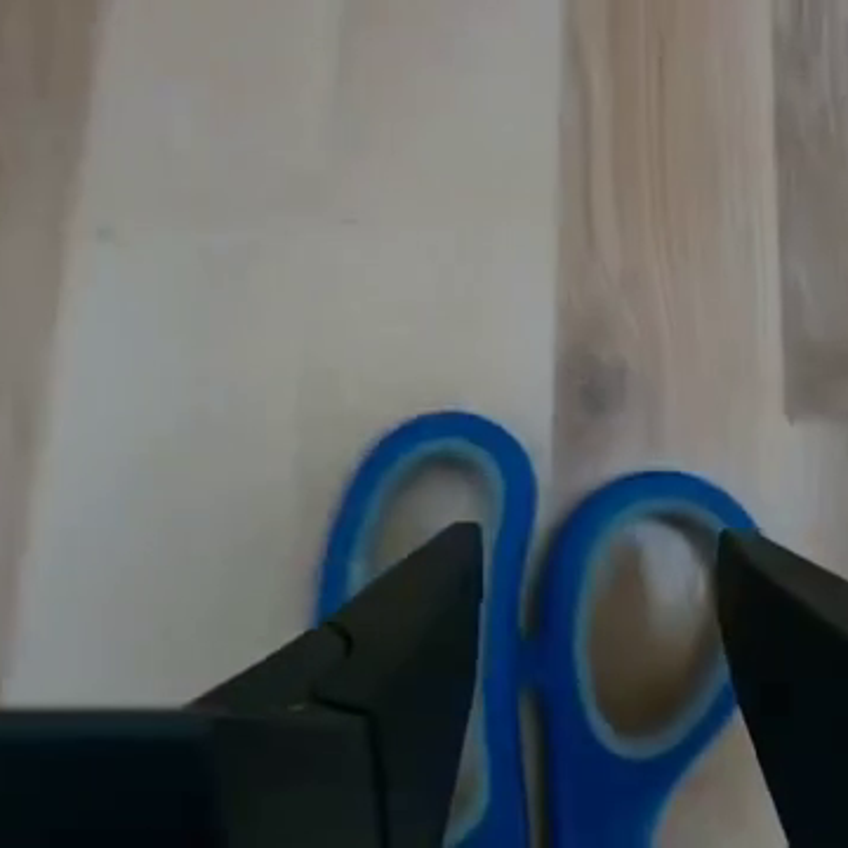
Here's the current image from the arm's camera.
| the blue scissors separation from fingertips | 42 mm. |
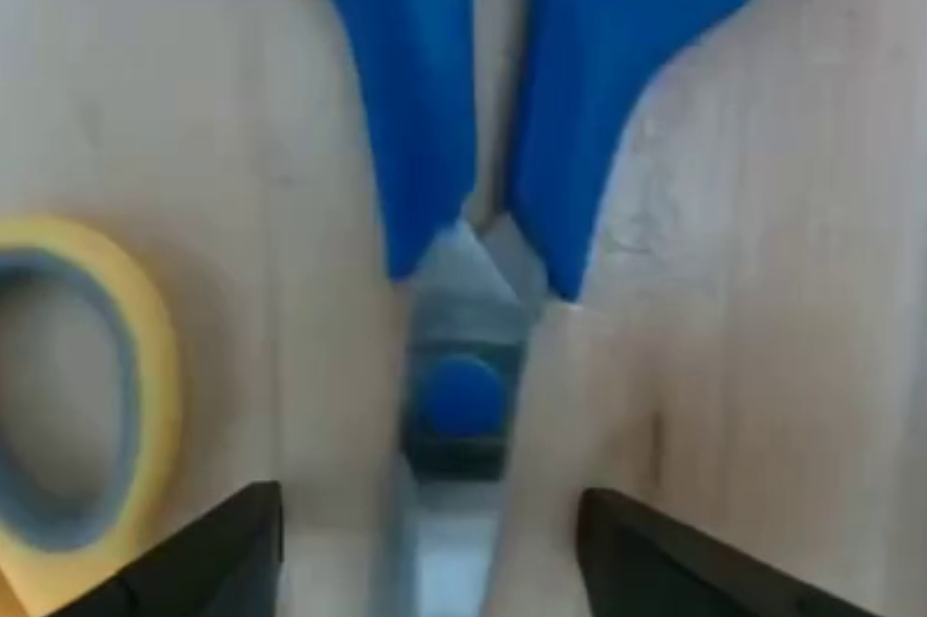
| the yellow-handled scissors at (10, 567) separation from fingertips | 60 mm. |
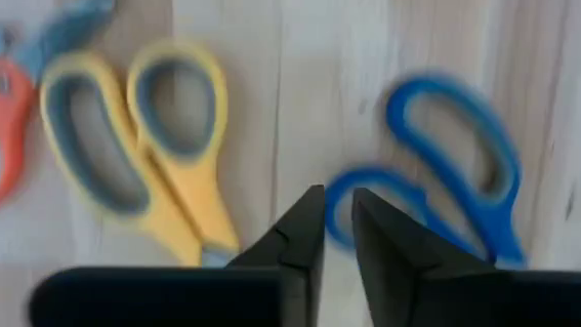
| the yellow scissors at (177, 210) separation from fingertips | 75 mm. |
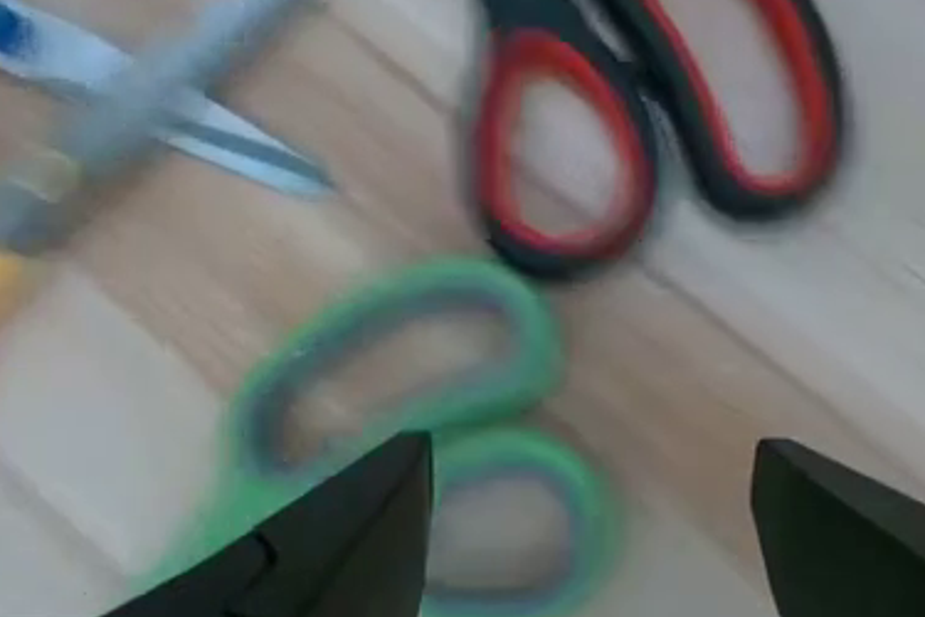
| the green scissors separation from fingertips | 56 mm. |
